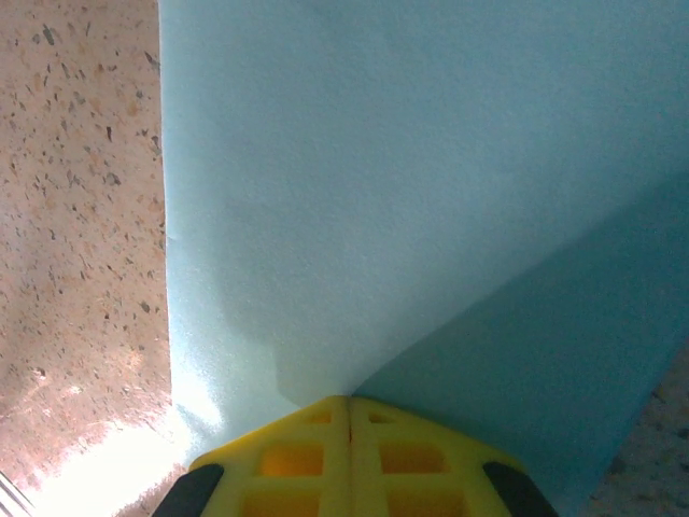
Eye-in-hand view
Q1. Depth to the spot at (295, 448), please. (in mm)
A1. Looks like 72 mm.

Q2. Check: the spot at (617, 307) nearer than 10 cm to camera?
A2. yes

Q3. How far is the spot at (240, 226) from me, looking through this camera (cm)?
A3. 8.9 cm from the camera.

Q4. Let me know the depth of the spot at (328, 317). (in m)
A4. Around 0.084 m.

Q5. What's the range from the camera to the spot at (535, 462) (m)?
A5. Close to 0.072 m.

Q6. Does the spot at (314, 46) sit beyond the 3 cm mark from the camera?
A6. yes

